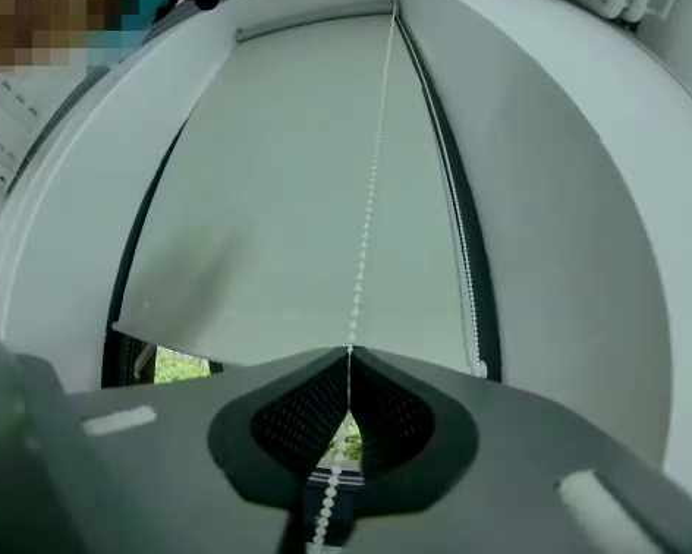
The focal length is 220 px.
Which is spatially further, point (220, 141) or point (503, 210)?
point (220, 141)

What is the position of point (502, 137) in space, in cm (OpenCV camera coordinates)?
(18.9, -16.3, 19.8)

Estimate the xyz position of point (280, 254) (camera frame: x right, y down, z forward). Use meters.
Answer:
(-0.104, -0.035, 0.344)

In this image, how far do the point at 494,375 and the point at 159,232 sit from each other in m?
0.673

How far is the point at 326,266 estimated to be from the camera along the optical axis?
32.8cm

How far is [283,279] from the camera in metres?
0.334

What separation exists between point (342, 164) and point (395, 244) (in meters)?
0.179

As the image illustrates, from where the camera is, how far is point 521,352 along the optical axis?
8.33 inches

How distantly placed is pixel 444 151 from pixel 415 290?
0.262 m

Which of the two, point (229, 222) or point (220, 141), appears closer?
point (229, 222)

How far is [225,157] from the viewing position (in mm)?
425

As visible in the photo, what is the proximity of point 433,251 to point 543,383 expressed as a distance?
8.44 inches

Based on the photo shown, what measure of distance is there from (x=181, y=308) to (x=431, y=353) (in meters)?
0.417

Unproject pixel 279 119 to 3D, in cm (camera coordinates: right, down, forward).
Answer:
(-16.1, -36.1, 42.6)

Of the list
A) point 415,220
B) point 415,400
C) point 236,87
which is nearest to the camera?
point 415,400

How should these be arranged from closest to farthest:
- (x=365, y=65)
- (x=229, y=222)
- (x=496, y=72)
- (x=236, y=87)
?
(x=496, y=72) < (x=229, y=222) < (x=365, y=65) < (x=236, y=87)

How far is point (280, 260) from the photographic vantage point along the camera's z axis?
0.342 m

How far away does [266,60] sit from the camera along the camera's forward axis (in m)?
0.525

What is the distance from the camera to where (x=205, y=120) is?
1.585 ft

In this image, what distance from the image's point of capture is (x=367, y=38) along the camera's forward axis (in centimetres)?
47.8

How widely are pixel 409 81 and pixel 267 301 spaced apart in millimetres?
583

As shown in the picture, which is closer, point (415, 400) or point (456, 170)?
point (415, 400)

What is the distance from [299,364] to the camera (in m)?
0.093
